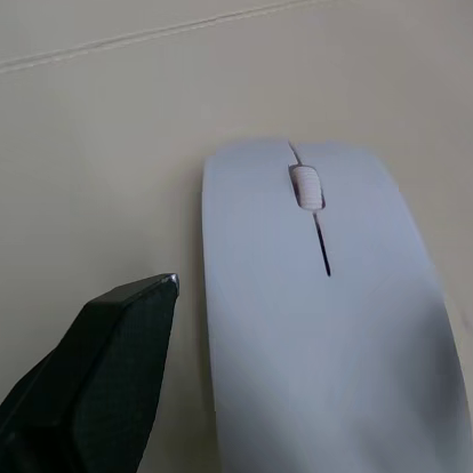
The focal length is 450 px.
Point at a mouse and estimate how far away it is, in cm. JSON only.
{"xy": [343, 424], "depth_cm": 8.3}
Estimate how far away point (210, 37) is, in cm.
18.8
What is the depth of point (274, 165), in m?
0.130
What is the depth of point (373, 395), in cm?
8.6
